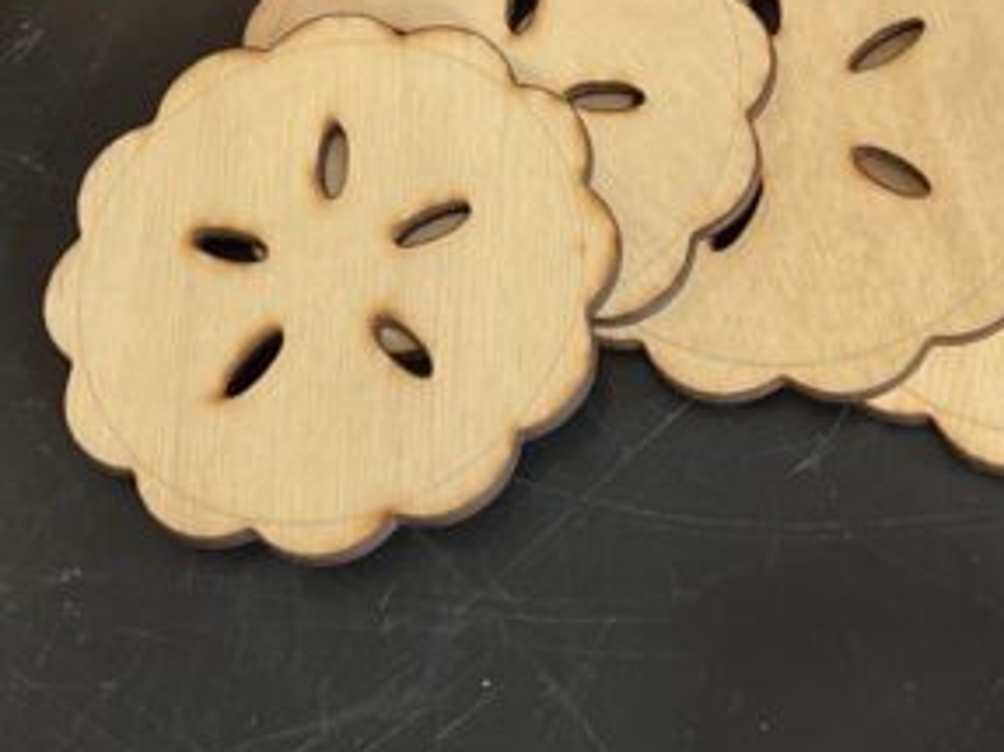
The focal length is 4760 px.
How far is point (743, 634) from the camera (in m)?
0.550
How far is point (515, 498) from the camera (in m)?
0.556
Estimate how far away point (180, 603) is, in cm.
55.2
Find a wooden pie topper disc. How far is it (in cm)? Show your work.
Location: (334, 285)
Endpoints: (89, 449), (578, 127)
Span in the image = √((578 − 89)² + (449 − 127)²) = 585 px
Real span ≈ 6.8 cm
Depth = focal length × real span / span in the image = 4760 × 6.8 / 585 = 55.3 cm
